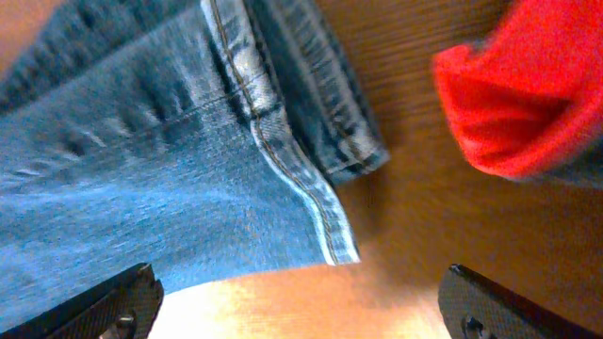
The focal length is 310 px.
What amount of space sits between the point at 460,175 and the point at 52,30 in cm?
22.1

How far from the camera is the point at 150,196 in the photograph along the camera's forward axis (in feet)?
0.510

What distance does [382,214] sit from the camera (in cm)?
15.0

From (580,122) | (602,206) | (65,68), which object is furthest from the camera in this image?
(65,68)

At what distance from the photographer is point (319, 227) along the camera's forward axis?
147 mm

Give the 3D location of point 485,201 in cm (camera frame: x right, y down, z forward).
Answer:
(8.5, 1.5, 13.9)

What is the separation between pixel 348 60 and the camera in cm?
13.6

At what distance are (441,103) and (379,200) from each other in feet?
0.172

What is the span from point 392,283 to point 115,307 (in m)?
0.128

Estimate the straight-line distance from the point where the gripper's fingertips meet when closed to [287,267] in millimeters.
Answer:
74

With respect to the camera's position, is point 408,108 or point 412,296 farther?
point 412,296

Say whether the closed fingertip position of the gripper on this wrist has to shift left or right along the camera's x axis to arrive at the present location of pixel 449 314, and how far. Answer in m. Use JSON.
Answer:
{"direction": "right", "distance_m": 0.045}

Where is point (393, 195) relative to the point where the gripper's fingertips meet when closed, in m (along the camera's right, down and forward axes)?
(0.046, -0.022, 0.052)

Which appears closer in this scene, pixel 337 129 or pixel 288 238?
pixel 337 129

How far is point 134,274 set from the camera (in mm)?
84

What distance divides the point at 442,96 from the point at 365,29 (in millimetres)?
44

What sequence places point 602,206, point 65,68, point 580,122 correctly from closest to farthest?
1. point 580,122
2. point 602,206
3. point 65,68

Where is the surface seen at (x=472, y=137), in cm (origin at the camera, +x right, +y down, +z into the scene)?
(6.8, -1.2, 11.9)

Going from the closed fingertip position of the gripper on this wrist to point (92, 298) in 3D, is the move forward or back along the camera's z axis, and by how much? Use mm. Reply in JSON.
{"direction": "back", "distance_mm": 26}

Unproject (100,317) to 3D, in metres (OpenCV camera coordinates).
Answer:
(-0.045, 0.034, 0.069)

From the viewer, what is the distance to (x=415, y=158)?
5.55 inches

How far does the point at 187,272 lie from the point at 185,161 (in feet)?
0.244

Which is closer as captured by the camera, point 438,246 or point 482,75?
point 482,75

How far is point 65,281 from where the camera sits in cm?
17.7

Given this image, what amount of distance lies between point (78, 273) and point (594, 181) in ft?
0.807

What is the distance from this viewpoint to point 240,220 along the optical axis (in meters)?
0.159

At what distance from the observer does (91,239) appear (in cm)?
16.9
